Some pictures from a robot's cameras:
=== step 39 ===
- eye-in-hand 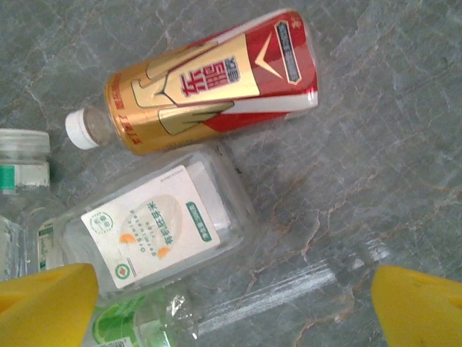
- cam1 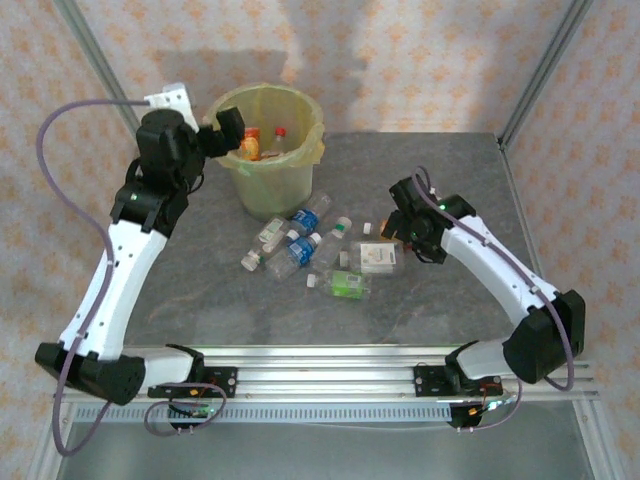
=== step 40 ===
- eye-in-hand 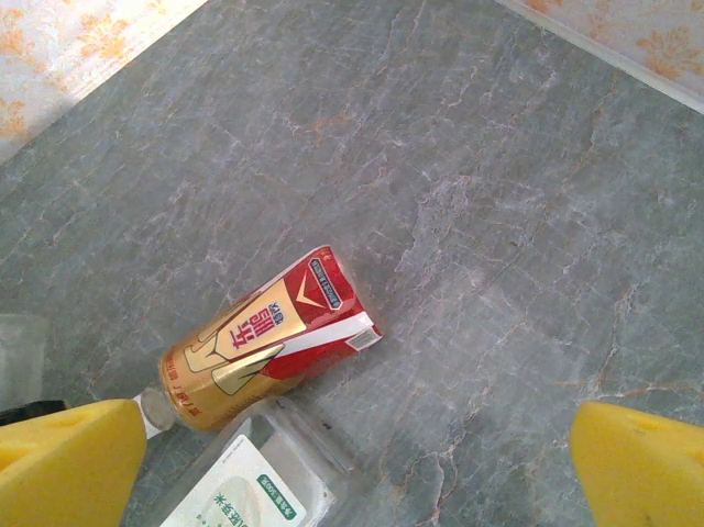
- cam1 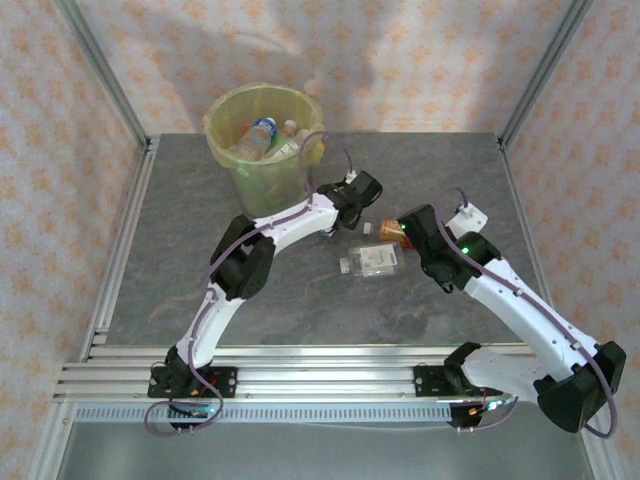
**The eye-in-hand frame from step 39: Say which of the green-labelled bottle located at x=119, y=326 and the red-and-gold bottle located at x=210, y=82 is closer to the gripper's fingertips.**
The red-and-gold bottle

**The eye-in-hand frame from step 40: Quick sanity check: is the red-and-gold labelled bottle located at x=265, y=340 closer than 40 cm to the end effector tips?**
Yes

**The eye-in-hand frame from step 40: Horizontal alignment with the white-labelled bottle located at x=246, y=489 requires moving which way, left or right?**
Left

